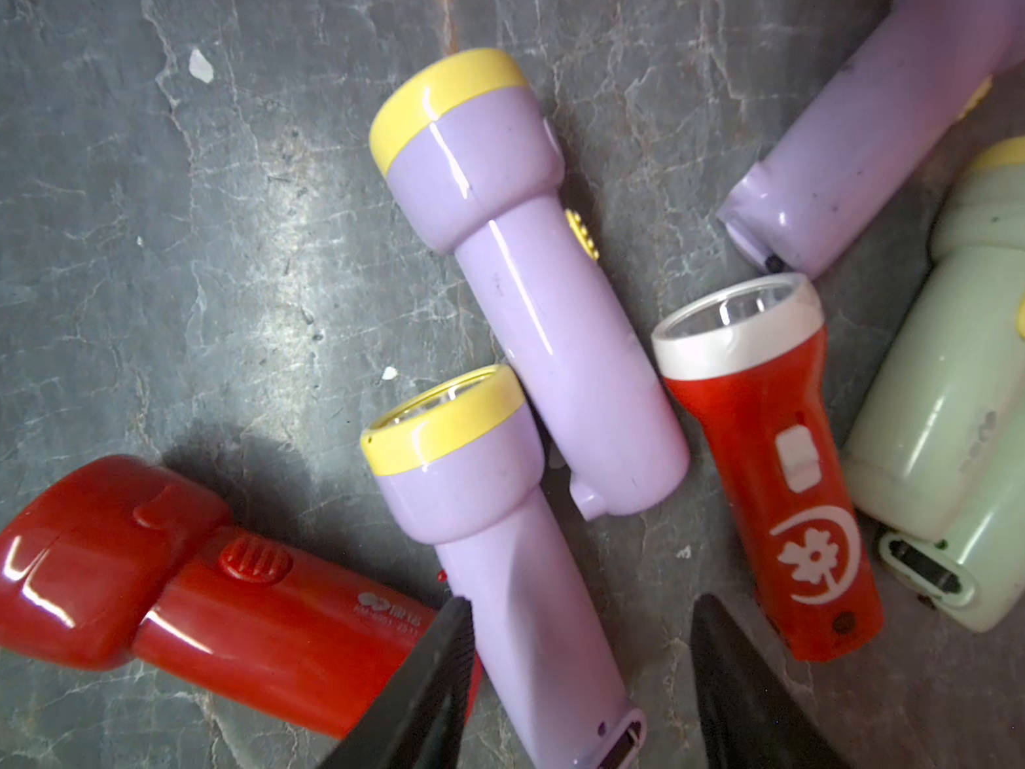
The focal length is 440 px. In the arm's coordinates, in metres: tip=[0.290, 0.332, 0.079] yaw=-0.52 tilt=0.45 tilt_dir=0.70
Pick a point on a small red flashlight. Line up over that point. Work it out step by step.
Small red flashlight: pixel (768, 458)
Spot straight below the gripper: (555, 551)
Gap right in the image ≈ 0.061 m
Gap up in the image ≈ 0.026 m
Image right, in the arm's axes = (cos(yaw), sin(yaw)) = (cos(-0.52), sin(-0.52)) = (0.868, -0.497)
Image up, in the arm's axes = (-sin(yaw), cos(yaw)) = (0.497, 0.868)
Move = gap right × image right + gap up × image up = 0.061 × (0.868, -0.497) + 0.026 × (0.497, 0.868) = (0.066, -0.008) m
Target = tip + move = (0.290, 0.332) + (0.066, -0.008) = (0.356, 0.324) m
Length of the move = √(0.066² + (-0.008)²) = 0.066 m
Already lined up (within 0.02 m)? 0.066 ≥ 0.02, so no
